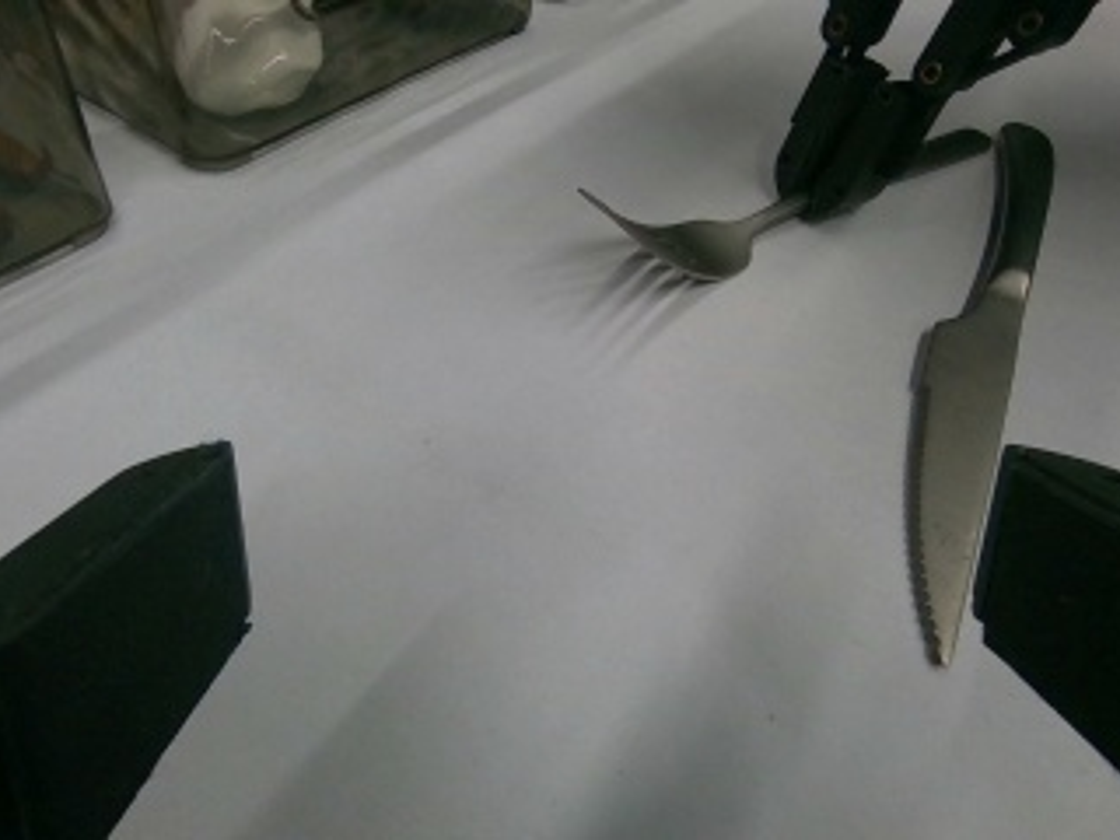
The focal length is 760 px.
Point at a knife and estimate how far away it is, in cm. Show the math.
Position in the image: (967, 369)
Edge pixels: (917, 382), (1006, 399)
Size in the image = sqrt((1006 - 917)**2 + (399 - 382)**2) = 91 px
Physical size ~ 2.2 cm
Distance from the camera = focal length * physical size / size in the image = 760 * 2.2 / 91 = 18.4 cm
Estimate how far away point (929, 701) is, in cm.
13.4
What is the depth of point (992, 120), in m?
0.287
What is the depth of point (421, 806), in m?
0.113
